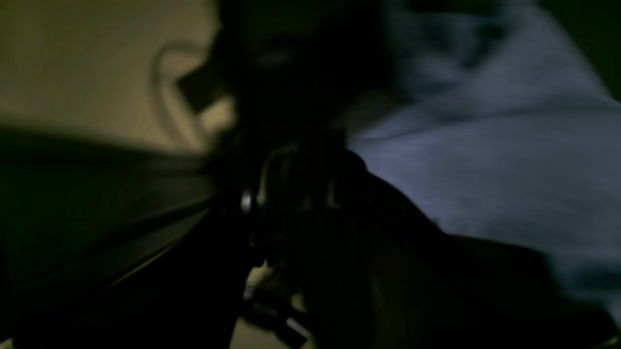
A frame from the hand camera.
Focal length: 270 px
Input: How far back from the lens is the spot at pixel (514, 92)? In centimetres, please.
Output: 20.5
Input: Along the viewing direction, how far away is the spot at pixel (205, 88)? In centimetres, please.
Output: 19.1
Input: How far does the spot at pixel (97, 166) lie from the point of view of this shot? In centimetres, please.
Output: 19.0
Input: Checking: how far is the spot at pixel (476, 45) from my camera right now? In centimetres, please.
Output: 20.1
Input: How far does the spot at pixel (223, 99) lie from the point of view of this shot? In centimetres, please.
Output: 19.3
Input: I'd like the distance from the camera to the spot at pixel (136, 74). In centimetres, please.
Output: 18.7
